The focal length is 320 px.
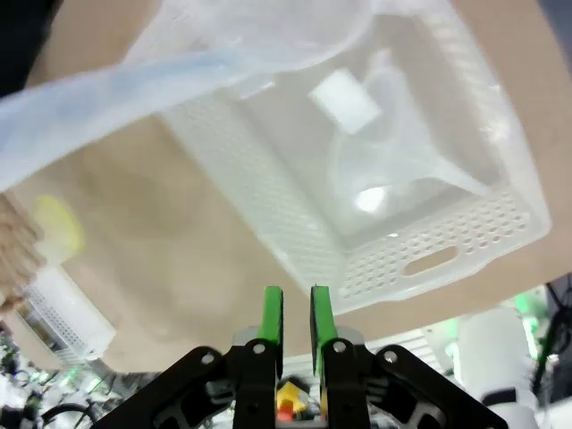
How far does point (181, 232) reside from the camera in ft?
1.333

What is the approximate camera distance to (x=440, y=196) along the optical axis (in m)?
0.278

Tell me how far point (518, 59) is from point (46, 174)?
66.2 centimetres

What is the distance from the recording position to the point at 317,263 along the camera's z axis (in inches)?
11.91

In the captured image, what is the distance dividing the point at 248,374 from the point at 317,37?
0.252m

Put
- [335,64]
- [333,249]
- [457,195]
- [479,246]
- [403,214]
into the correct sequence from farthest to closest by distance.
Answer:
[333,249] > [403,214] > [457,195] > [335,64] > [479,246]

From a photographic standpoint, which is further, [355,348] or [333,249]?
[333,249]

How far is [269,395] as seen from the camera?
7.9cm

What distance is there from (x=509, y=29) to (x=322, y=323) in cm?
26.3

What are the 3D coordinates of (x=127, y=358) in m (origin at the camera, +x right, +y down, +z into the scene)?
(-0.418, 0.364, 0.720)

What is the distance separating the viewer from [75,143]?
112 millimetres

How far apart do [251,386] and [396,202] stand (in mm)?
250

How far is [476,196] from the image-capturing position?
265mm

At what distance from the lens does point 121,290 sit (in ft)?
1.772

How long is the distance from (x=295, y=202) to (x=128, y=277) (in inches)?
14.33

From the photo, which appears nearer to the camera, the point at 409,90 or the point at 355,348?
the point at 355,348

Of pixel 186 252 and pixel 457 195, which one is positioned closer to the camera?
pixel 457 195

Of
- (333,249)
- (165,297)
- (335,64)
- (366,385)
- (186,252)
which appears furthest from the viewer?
(165,297)

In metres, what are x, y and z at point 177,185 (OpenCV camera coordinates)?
(-0.130, -0.041, 0.368)

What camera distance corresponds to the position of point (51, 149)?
0.100 m

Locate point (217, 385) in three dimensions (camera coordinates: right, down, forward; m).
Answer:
(-0.022, 0.052, 0.091)

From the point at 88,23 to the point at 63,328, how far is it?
0.761m

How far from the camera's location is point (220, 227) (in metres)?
0.381
